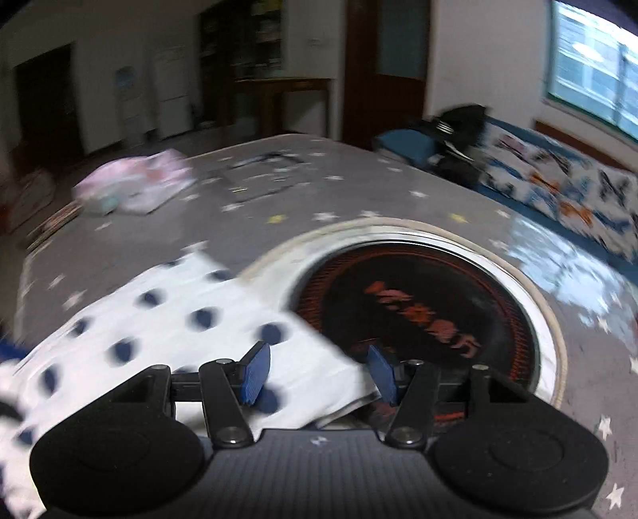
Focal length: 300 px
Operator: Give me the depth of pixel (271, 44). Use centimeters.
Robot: Close to 272.3 cm.
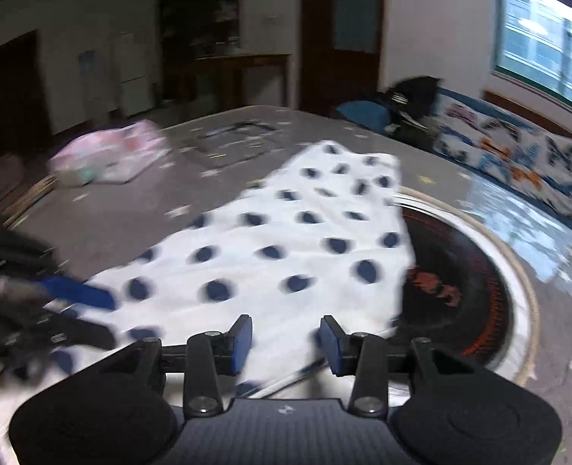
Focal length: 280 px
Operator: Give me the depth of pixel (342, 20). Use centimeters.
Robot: Close to 217.4 cm.
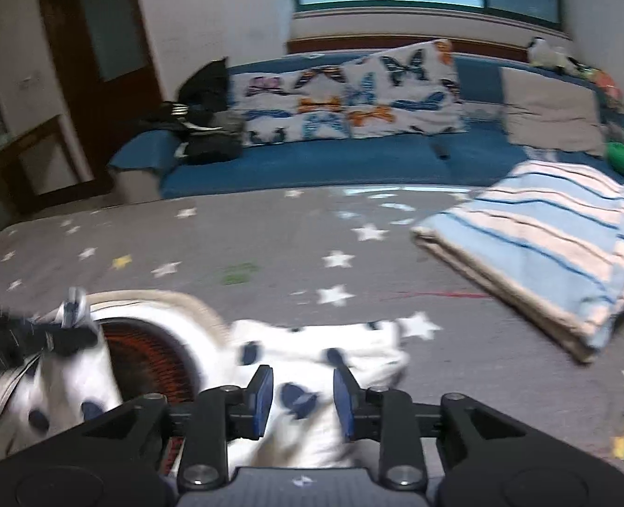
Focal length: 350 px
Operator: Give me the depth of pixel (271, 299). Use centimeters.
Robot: Close to 29.1 cm.
